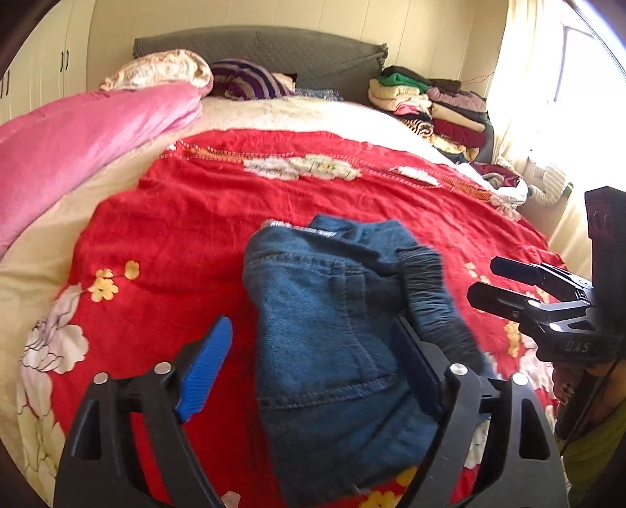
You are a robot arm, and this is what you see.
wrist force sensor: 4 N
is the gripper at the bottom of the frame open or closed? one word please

open

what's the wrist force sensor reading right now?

the wrist force sensor reads 4 N.

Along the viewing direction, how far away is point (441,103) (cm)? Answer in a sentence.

Seen from the camera, point (441,103) lies at a depth of 129.8 cm.

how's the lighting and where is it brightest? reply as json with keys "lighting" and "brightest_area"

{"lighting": "bright daylight", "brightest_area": "window on the right"}

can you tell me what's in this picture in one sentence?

a folded piece of blue denim clothing lies on a red floral blanket on a bed, with black gripper jaws in the foreground and a stack of folded clothes in the back.

